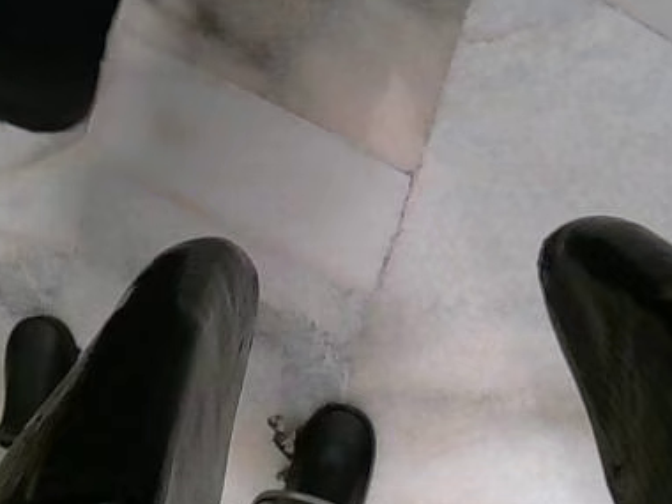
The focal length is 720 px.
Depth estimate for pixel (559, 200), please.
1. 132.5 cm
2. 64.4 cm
2. 64.4 cm
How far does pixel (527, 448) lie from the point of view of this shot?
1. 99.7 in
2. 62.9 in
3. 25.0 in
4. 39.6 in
3. 25.0 in
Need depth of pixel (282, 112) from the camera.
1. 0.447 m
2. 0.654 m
2. 0.654 m
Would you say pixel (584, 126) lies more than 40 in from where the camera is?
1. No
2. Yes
1. No
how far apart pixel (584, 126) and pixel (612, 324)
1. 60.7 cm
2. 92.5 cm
1. 60.7 cm
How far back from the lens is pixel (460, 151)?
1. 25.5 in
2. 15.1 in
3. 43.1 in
1. 25.5 in
